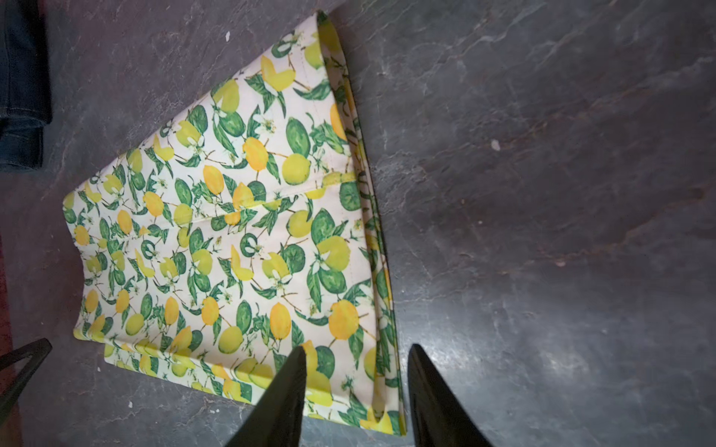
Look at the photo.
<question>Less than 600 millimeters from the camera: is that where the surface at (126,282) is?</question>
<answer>Yes</answer>
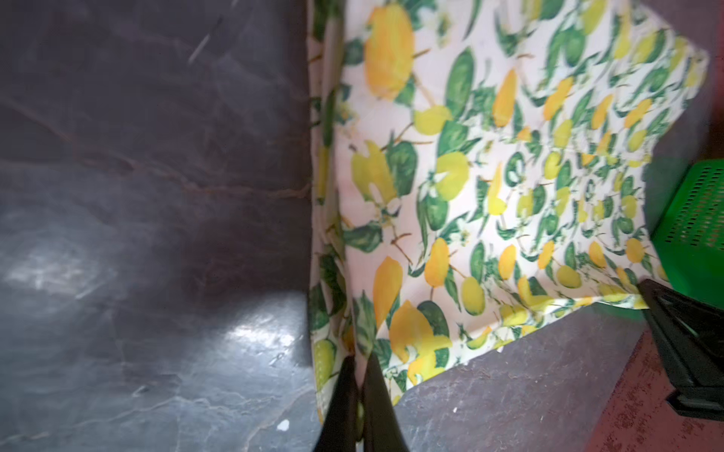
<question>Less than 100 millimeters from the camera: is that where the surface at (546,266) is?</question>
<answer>No</answer>
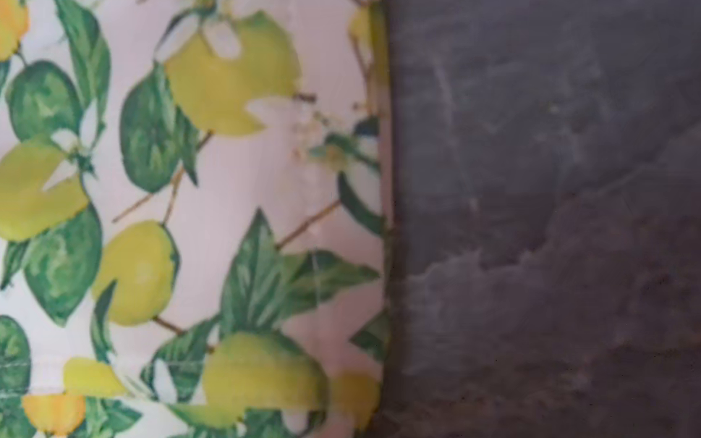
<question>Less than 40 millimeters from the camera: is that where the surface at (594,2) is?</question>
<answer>No</answer>
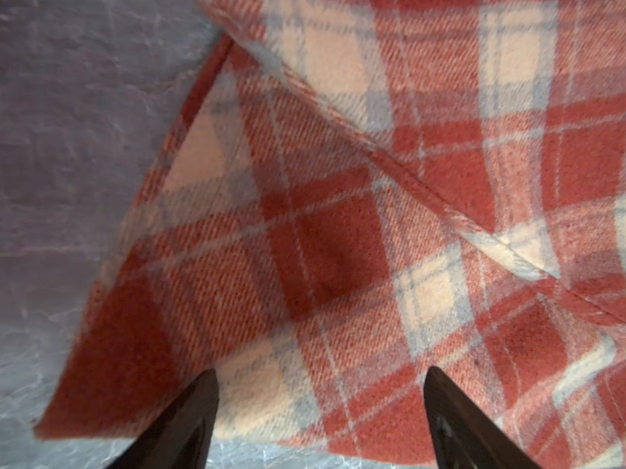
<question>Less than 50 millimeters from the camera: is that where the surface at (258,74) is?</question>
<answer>No</answer>
